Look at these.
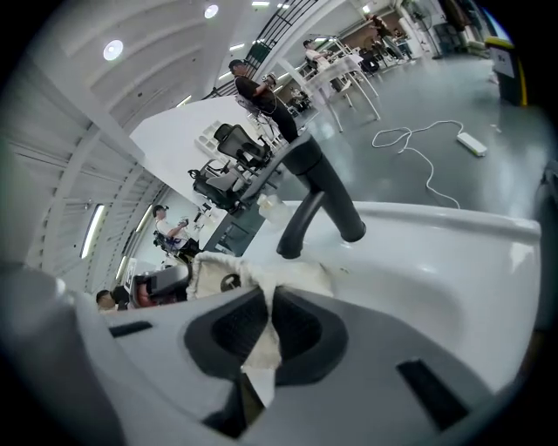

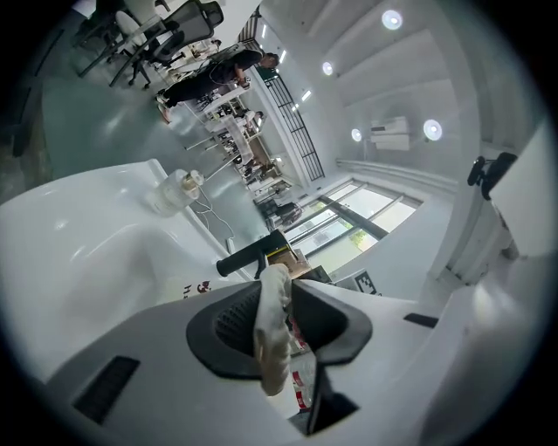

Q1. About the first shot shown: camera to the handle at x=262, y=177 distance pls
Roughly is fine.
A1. 0.12 m.

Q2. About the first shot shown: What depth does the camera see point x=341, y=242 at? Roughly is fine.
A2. 0.22 m.

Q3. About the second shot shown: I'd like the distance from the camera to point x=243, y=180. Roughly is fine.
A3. 5.24 m.

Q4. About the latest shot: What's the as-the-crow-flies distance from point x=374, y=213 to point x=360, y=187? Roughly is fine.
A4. 1.74 m.

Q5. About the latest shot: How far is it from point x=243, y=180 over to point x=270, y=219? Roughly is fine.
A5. 1.96 m.

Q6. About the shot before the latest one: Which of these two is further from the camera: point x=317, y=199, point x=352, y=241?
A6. Point x=352, y=241.

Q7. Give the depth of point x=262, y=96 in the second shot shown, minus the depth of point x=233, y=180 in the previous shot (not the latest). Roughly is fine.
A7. 2.32 m.

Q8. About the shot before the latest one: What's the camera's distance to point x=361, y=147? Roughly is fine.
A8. 0.97 m.

